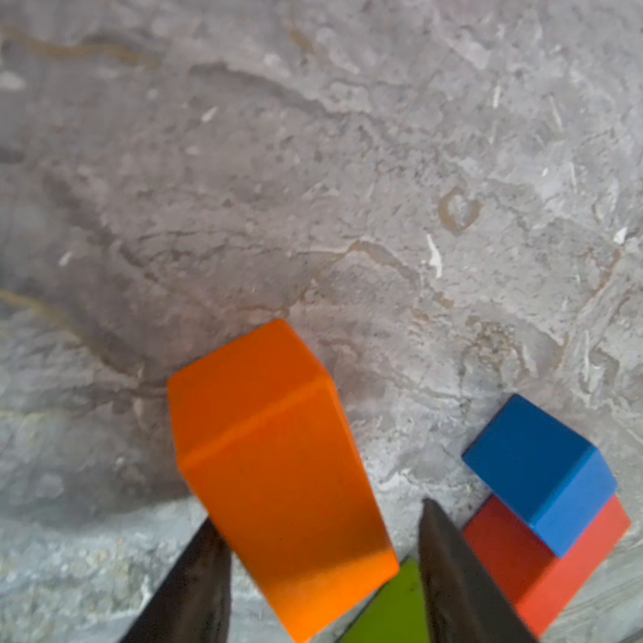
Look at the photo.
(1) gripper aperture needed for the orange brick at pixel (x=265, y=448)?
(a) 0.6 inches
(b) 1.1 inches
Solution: (b)
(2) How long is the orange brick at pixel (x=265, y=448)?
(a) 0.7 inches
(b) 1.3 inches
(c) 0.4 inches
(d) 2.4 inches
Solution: (d)
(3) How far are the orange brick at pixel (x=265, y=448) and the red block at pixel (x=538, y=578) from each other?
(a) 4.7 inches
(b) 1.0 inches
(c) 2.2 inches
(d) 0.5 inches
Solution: (a)
